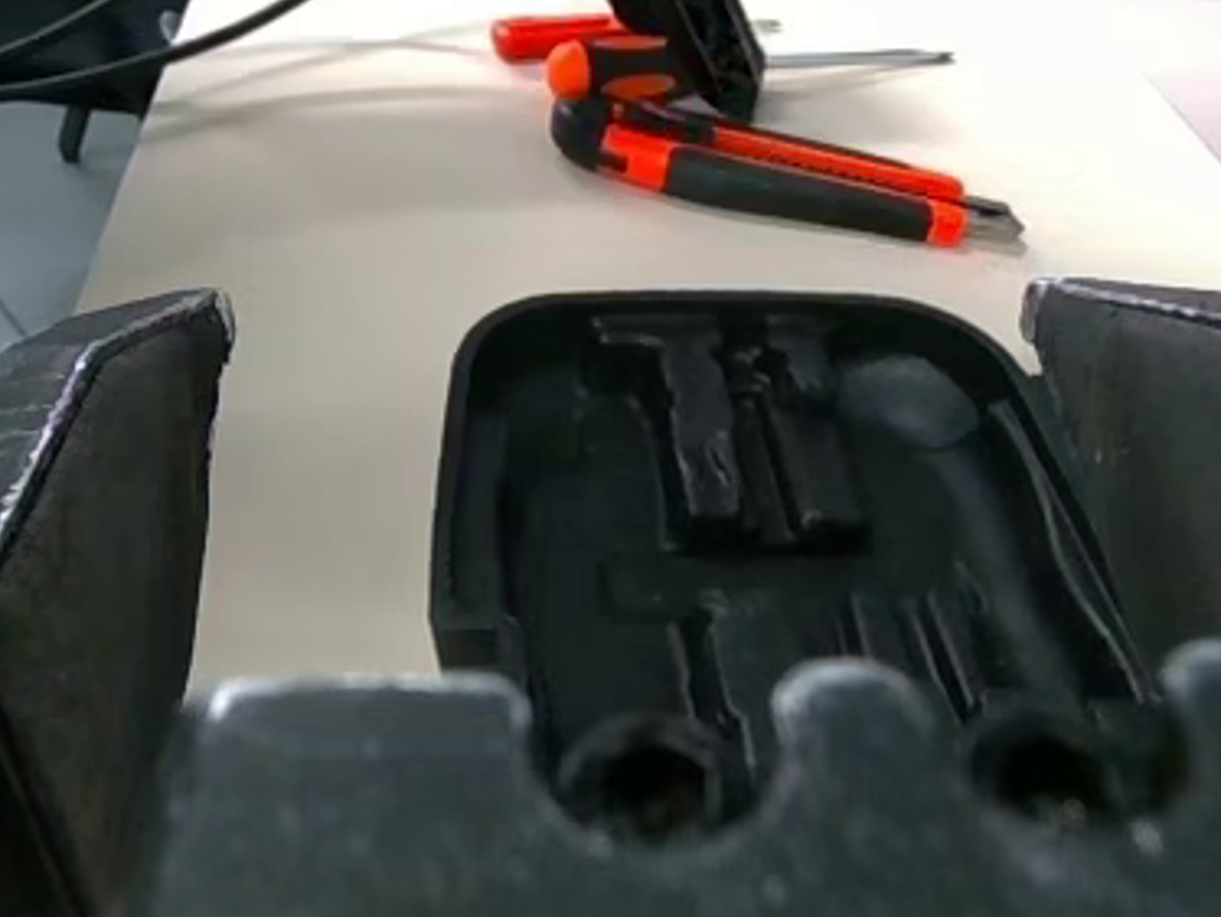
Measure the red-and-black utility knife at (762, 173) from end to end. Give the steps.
Actual size ~ 15.1 cm
Endpoints: (552, 126), (1017, 231)
Size in pixels = sqrt((1017 - 552)**2 + (231 - 126)**2) = 477 px
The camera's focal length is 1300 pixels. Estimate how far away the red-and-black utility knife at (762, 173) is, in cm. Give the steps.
Depth = focal length * actual size / size in pixels = 1300 * 15.1 / 477 = 41.2 cm
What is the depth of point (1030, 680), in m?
0.250
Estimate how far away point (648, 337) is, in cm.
31.6
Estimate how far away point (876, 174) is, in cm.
40.3
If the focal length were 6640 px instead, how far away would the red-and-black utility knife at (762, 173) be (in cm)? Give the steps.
Depth = focal length * actual size / size in pixels = 6640 * 15.1 / 477 = 210.2 cm
